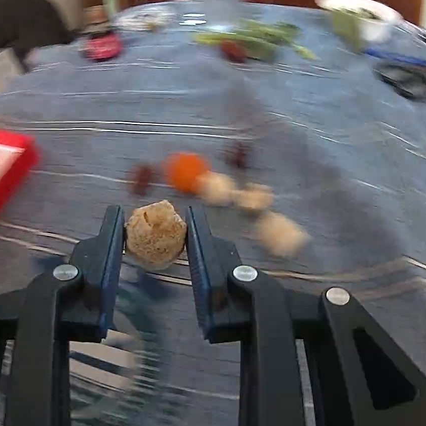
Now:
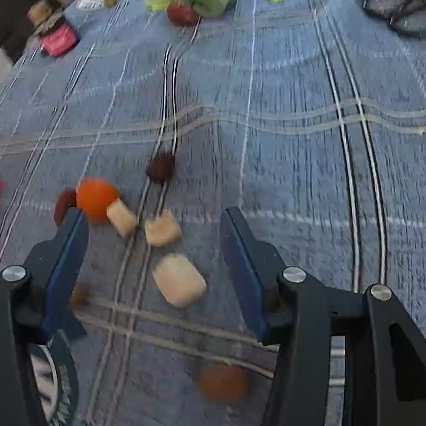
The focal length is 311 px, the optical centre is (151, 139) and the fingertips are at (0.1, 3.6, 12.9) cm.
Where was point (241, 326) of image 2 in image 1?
[331, 270]
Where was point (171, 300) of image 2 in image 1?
[271, 252]
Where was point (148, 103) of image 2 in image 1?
[212, 110]
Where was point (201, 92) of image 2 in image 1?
[270, 106]
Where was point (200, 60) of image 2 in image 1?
[258, 86]
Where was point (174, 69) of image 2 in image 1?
[235, 89]
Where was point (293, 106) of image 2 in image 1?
[338, 127]
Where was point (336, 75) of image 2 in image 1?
[366, 112]
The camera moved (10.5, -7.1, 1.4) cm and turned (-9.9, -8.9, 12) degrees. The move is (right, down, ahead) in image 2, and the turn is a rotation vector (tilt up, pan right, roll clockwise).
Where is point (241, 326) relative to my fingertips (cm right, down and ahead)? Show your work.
Same point in image 1: (331, 270)
Lens distortion: too large to triangulate
Depth ~ 14.1 cm
Right of the camera ~ 4.9 cm
Down from the camera ~ 10.2 cm
Offset = (right, down, depth) - fingertips = (4.9, 10.2, 14.1) - (0.1, 3.6, 12.9) = (4.8, 6.6, 1.2) cm
Between the fingers? no
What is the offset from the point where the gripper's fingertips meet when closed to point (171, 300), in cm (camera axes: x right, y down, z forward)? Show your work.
Same point in image 1: (271, 252)
Lens distortion: too large to triangulate
Depth ~ 15.3 cm
Right of the camera ~ 1.1 cm
Down from the camera ~ 8.8 cm
Offset = (right, down, depth) - fingertips = (1.1, 8.8, 15.3) - (0.1, 3.6, 12.9) = (1.0, 5.2, 2.4) cm
Between the fingers? no
